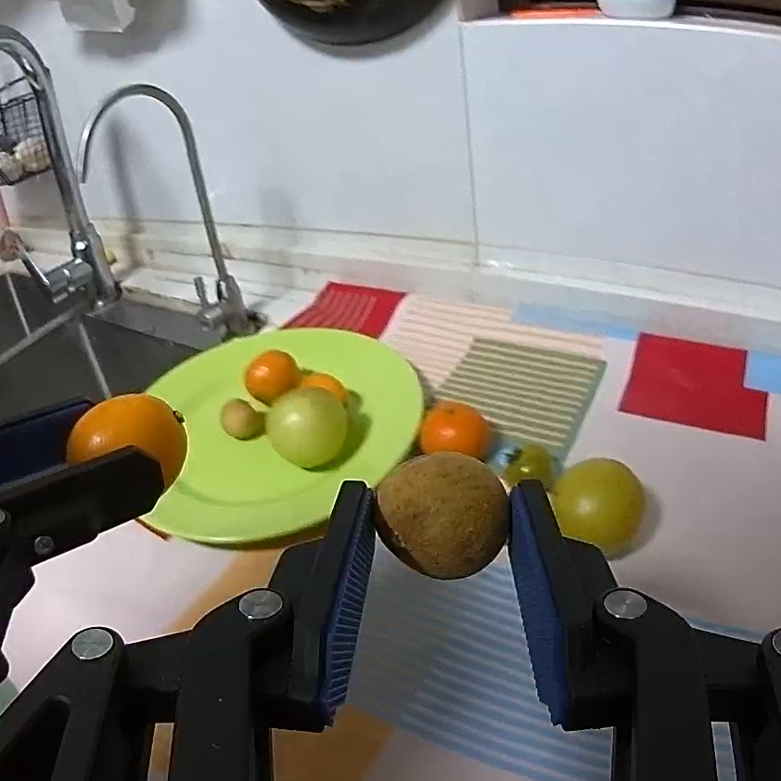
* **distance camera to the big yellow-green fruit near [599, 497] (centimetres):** 25.7
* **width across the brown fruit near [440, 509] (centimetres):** 2.7
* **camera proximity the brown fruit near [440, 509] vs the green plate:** brown fruit
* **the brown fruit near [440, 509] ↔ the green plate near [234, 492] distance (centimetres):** 26.2
